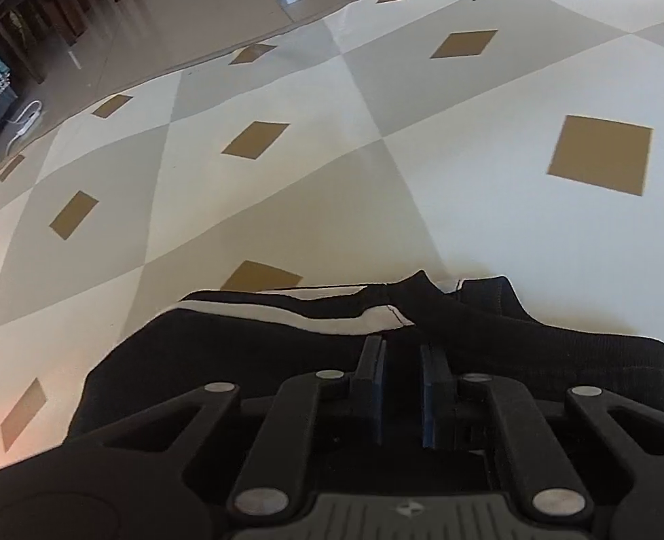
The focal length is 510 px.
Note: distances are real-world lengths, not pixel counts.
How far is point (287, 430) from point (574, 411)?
0.049m

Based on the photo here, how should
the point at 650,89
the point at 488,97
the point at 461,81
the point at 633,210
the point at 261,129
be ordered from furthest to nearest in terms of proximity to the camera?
the point at 261,129
the point at 461,81
the point at 488,97
the point at 650,89
the point at 633,210

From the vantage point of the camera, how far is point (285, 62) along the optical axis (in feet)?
1.531

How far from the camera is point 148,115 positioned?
18.76 inches

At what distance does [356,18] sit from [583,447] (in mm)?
503

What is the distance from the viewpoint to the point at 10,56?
5.494ft

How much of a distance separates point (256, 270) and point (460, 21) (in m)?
0.285

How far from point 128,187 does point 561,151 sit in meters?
0.329

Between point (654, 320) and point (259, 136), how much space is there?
0.309m

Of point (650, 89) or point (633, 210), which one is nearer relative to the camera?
point (633, 210)

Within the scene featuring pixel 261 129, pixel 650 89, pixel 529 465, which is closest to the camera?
pixel 529 465

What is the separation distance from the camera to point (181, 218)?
339mm

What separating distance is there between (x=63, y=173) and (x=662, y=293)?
1.646 ft

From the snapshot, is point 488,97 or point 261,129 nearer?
point 488,97

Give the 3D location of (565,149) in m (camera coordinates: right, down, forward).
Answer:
(0.104, -0.054, 0.206)

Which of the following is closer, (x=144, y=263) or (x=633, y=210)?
(x=633, y=210)

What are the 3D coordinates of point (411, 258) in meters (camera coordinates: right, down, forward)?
(0.032, -0.005, 0.203)

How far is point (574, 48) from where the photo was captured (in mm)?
268

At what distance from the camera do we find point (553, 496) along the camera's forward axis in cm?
5.6

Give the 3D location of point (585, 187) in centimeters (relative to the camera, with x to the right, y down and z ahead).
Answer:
(10.5, -3.4, 18.9)

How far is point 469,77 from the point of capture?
0.302 m

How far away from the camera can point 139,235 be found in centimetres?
34.4

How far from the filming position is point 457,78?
0.310m
